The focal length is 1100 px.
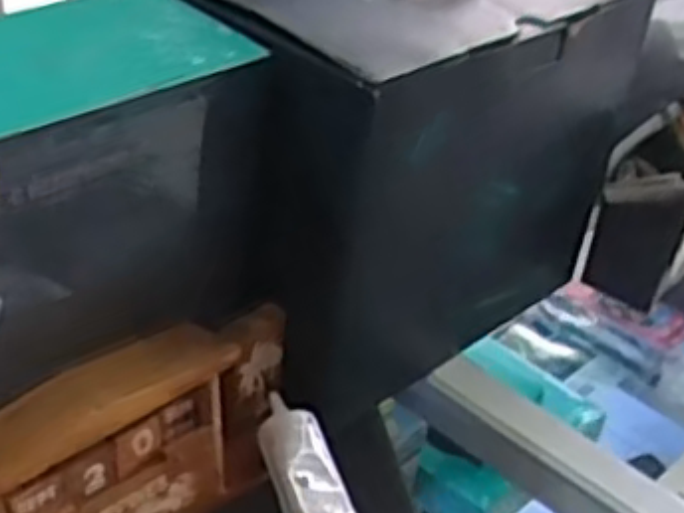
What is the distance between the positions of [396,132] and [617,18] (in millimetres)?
166

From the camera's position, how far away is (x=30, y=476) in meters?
0.426

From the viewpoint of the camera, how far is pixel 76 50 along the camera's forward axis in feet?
1.446

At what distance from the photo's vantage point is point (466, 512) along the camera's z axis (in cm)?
82.9

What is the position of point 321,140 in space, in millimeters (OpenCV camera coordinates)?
(-9, -50, 472)

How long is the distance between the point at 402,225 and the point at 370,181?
4.6 cm

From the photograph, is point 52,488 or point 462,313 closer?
point 52,488

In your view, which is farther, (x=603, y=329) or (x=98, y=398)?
(x=603, y=329)

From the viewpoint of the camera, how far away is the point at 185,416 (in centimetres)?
49.0

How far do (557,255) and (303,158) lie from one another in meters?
0.239

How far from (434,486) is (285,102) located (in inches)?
17.59

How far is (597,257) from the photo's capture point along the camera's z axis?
0.671 m

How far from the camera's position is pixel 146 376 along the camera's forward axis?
1.517 feet

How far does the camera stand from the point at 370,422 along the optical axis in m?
0.621

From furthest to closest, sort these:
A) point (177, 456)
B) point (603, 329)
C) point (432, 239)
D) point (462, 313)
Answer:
point (603, 329) → point (462, 313) → point (432, 239) → point (177, 456)

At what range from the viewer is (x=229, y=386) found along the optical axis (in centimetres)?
51.7

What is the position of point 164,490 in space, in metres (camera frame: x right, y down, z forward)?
(-0.078, 0.102, 0.483)

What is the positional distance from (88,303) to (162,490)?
150 mm

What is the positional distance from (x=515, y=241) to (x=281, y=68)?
0.197 metres

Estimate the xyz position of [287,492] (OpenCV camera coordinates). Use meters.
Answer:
(-0.025, 0.106, 0.497)

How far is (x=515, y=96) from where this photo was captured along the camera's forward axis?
1.702 feet

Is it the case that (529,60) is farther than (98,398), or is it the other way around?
(529,60)

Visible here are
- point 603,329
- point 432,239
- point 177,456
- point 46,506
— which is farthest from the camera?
point 603,329
